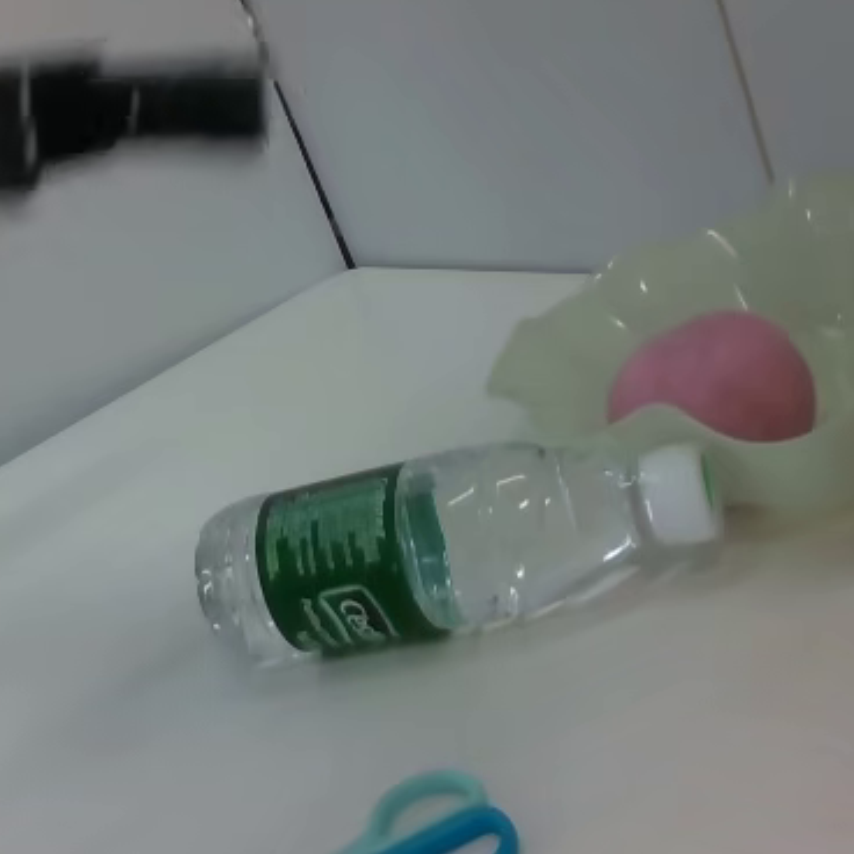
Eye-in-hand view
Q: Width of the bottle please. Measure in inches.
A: 2.4 in
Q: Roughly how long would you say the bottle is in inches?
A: 6.9 in
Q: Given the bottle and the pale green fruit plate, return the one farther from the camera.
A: the pale green fruit plate
